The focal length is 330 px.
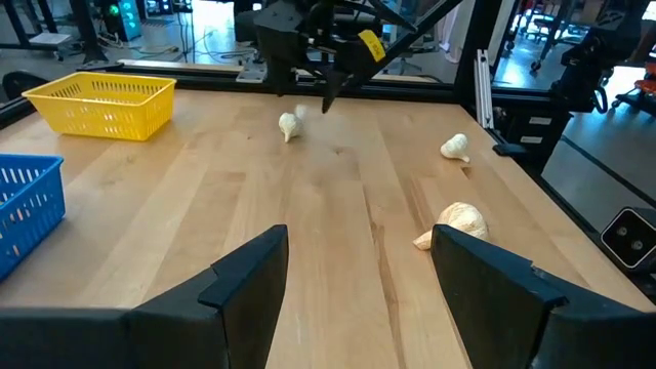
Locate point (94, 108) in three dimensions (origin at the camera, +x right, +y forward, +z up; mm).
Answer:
(-298, 416, 101)

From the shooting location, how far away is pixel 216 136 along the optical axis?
0.477 metres

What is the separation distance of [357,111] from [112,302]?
18.32 inches

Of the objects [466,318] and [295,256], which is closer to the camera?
[466,318]

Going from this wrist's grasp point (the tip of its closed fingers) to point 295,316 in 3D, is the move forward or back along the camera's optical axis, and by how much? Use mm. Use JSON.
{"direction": "forward", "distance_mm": 138}

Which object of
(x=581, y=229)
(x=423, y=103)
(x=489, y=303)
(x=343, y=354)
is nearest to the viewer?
(x=489, y=303)

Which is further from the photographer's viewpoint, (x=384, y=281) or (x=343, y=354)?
(x=384, y=281)

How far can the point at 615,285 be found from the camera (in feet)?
0.968

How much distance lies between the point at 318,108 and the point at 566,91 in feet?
1.678

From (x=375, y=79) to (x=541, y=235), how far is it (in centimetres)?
46.4

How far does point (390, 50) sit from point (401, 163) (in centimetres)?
25.7

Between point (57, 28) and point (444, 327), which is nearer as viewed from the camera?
point (444, 327)

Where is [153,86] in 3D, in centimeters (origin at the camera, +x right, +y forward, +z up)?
(-27.0, 50.3, 15.5)

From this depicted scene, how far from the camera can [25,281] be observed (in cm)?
25.5

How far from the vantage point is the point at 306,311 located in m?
0.252

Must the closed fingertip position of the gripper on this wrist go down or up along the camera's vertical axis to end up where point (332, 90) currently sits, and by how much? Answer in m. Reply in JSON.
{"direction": "up", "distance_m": 0.142}

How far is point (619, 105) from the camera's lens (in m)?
3.329

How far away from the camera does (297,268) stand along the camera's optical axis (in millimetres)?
287

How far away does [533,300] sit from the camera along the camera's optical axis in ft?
0.202

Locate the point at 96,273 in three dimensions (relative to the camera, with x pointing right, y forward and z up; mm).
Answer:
(-189, 266, -69)

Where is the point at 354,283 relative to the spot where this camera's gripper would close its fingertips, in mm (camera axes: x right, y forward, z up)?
(10, 168, -60)

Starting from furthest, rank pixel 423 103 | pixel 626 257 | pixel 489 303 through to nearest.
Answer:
pixel 423 103 > pixel 626 257 > pixel 489 303

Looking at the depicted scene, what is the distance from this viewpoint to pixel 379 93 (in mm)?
647

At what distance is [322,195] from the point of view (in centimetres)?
37.8

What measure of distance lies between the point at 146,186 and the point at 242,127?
7.07 inches

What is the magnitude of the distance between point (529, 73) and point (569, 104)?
139.75 inches

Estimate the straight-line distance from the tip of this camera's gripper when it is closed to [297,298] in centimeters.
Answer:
17.0
